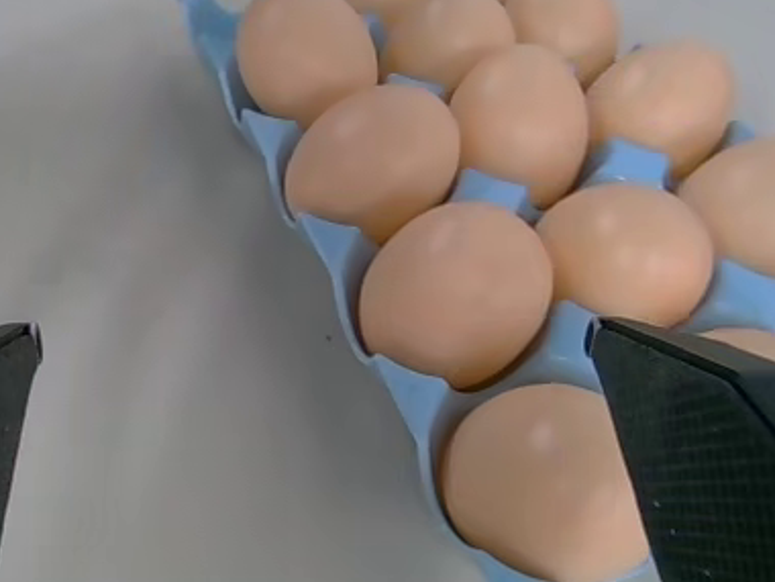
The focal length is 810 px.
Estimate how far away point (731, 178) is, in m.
0.215
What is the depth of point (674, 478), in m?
0.084
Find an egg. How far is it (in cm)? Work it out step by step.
Position in the image: (455, 295)
Endpoints: (377, 255), (540, 324)
Apparent size = sqrt((540 - 377)^2 + (324 - 255)^2) = 177 px
Real size: about 4.0 cm
Depth = focal length * real size / apparent size = 810 * 4.0 / 177 = 18.3 cm
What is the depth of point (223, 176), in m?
0.262
